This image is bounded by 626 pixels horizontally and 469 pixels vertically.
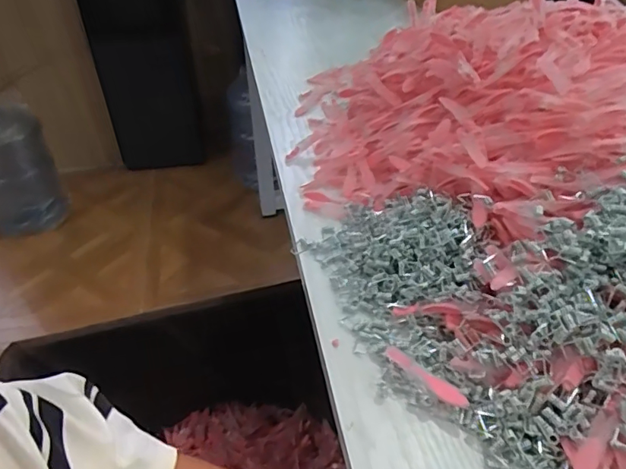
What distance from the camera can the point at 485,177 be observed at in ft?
1.771

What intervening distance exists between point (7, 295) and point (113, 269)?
0.322 m

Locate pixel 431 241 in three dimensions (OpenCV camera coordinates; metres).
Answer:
(0.119, 0.007, 0.517)

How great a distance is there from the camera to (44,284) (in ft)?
5.527

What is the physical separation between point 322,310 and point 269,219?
4.695 feet

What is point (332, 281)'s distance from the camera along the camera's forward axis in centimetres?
54.0

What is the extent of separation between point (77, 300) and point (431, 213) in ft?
4.729

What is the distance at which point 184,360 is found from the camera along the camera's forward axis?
1.048m

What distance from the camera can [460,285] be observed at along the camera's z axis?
18.79 inches

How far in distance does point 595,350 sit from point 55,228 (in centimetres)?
184.1

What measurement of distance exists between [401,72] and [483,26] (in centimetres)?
12.0

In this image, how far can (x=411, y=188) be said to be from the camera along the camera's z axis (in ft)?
2.020

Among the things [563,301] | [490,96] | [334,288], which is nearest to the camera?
[563,301]

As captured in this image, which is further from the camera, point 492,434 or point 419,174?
point 419,174

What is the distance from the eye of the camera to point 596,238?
1.415ft

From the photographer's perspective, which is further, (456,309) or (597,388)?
(456,309)

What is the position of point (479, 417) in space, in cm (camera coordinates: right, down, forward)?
(13.0, 14.2, 40.2)

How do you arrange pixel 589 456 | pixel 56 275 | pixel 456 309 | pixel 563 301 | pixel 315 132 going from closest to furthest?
1. pixel 589 456
2. pixel 563 301
3. pixel 456 309
4. pixel 315 132
5. pixel 56 275

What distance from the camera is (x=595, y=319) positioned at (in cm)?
40.0

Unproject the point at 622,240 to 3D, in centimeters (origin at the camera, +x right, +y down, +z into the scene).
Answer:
(24.7, 0.5, 41.3)

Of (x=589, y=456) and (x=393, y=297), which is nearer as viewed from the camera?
(x=589, y=456)

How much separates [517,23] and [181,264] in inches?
51.46

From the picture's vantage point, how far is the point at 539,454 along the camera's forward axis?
0.379m
